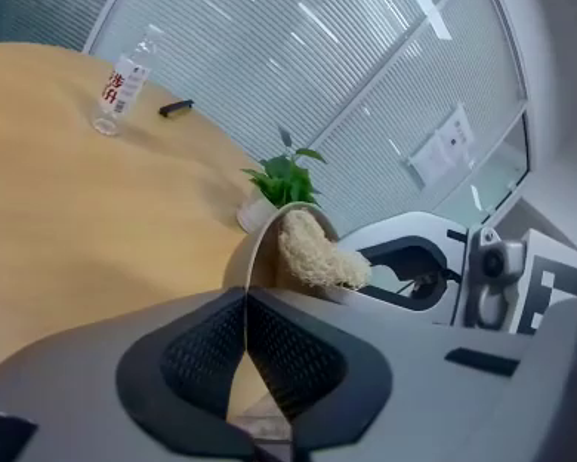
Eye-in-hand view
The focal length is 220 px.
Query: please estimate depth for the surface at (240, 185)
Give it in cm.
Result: 60.9 cm
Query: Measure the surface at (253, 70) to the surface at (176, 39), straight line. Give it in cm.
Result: 34.2 cm
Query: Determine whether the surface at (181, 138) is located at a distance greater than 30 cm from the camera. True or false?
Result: True
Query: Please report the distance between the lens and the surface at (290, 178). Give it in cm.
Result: 42.4 cm
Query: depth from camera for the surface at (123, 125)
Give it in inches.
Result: 14.4 in
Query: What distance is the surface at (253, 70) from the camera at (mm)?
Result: 735 mm
